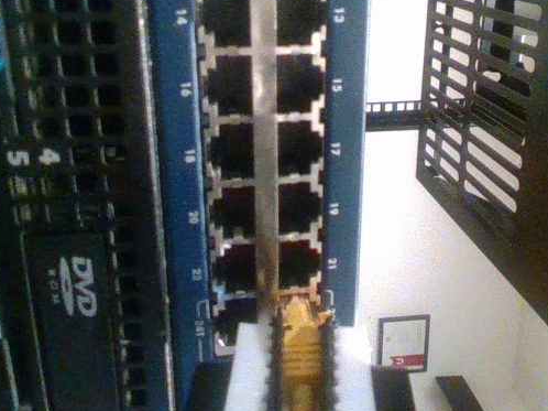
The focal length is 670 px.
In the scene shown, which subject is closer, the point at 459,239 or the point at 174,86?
the point at 174,86

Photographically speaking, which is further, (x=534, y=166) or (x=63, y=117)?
(x=534, y=166)

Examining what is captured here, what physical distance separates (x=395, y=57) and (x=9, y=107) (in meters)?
2.29

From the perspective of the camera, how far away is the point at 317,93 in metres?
0.14

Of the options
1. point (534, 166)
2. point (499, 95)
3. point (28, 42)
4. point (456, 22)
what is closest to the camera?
point (28, 42)

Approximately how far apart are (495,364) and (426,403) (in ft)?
1.90

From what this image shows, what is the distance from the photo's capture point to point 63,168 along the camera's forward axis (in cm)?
12.8

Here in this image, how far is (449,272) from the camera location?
4227mm

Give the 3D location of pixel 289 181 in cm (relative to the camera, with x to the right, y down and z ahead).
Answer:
(0.3, -0.5, 14.6)

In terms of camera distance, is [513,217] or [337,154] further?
[513,217]

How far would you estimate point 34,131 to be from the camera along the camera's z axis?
0.408 feet

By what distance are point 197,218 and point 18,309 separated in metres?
0.04

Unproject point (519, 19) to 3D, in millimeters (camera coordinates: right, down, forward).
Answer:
(145, -110, 388)

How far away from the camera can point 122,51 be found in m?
0.12

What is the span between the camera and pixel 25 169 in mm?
127

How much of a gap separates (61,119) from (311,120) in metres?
0.05

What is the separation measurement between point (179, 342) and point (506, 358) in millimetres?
4861

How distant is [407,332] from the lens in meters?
4.43

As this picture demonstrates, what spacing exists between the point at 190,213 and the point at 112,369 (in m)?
0.04

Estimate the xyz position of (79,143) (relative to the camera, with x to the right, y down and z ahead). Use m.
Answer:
(-0.036, -0.011, 0.127)

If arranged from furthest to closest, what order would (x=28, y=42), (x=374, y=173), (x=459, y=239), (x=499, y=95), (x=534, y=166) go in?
1. (x=459, y=239)
2. (x=374, y=173)
3. (x=499, y=95)
4. (x=534, y=166)
5. (x=28, y=42)

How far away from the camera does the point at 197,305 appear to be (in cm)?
15.5

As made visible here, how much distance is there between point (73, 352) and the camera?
0.469ft
